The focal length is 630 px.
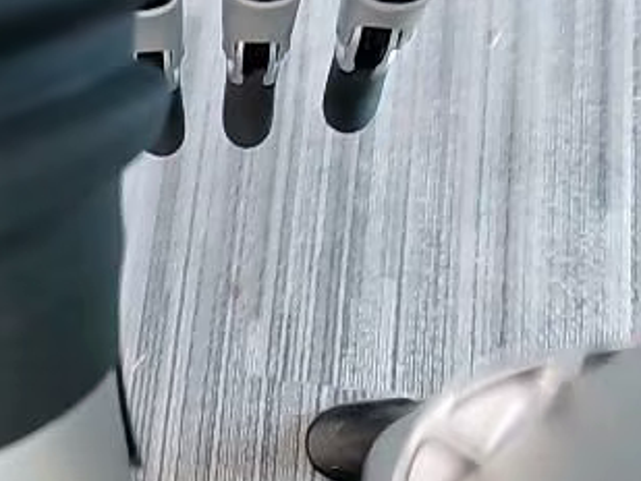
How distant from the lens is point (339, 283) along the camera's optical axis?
1.824ft

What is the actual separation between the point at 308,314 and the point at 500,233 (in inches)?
6.75

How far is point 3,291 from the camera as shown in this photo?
0.168 ft

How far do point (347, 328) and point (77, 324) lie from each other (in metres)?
0.50

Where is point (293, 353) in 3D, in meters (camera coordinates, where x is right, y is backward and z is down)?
(-0.024, -0.551, 0.096)

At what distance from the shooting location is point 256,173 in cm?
56.9

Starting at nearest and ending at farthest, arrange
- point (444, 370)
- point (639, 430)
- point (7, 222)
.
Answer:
point (7, 222) → point (639, 430) → point (444, 370)

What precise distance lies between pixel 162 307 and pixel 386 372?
0.653ft

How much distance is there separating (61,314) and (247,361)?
50.6cm

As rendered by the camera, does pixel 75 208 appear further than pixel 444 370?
No

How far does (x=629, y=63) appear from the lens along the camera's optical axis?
0.57 m

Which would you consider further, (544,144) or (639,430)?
(544,144)

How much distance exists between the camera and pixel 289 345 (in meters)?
0.55

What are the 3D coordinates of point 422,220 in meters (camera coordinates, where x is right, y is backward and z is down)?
(0.083, -0.561, -0.017)

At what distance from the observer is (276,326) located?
554 mm

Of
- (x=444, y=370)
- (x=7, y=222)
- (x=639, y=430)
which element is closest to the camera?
(x=7, y=222)

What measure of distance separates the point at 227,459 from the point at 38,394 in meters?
0.52

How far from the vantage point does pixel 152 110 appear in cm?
6.4

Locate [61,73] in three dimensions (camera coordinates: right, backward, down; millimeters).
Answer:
(-22, -51, -15)

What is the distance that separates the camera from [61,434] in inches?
2.31

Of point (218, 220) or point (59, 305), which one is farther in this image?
point (218, 220)

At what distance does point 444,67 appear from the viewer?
57.6cm

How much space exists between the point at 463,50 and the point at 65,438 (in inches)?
22.46
